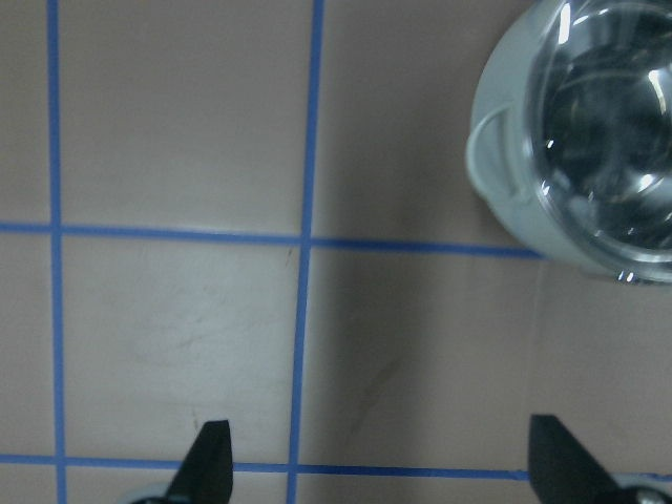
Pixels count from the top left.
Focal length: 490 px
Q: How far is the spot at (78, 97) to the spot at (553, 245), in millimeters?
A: My estimate is 437 millimeters.
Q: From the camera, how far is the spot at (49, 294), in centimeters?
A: Estimated at 47.4 centimeters.
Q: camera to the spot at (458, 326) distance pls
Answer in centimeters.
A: The depth is 49.2 centimeters.
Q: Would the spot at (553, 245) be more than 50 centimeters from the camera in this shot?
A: No.
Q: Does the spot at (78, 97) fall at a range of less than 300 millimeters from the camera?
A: No.
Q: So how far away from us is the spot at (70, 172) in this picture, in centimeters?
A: Looks like 45.6 centimeters.
